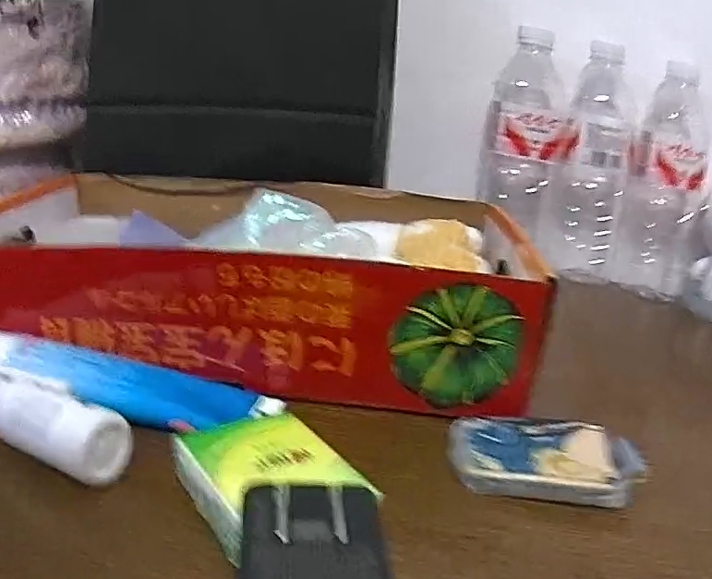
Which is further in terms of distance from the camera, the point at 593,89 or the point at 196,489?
the point at 593,89

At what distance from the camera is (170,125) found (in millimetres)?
565

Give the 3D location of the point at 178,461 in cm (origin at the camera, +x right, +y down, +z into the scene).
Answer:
(-6.5, 6.2, 24.1)

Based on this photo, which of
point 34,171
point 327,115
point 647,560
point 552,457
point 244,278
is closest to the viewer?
point 647,560

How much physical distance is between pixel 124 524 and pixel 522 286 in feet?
0.619

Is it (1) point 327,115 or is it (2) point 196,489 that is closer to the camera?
(2) point 196,489

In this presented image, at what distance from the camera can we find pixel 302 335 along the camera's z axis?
30.8 centimetres

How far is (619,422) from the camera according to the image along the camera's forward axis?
340mm

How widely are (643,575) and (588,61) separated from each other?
506 mm

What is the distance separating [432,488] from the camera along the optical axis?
0.846 feet

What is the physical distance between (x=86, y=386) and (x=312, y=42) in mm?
356

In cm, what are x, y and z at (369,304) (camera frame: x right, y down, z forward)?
(0.6, 0.6, 30.1)

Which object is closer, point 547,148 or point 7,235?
point 7,235

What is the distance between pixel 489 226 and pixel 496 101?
0.168m

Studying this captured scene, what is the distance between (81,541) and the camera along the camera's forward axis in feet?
0.675

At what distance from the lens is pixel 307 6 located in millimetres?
522

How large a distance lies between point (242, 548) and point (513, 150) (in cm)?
52.3

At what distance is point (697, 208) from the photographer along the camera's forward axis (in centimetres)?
58.0

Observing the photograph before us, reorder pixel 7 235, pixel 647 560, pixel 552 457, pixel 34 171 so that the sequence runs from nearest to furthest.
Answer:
pixel 647 560, pixel 552 457, pixel 7 235, pixel 34 171

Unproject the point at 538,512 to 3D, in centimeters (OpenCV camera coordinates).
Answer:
(7.2, 8.3, 25.0)

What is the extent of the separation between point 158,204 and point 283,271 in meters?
0.265

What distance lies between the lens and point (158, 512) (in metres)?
0.226

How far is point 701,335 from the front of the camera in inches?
20.50
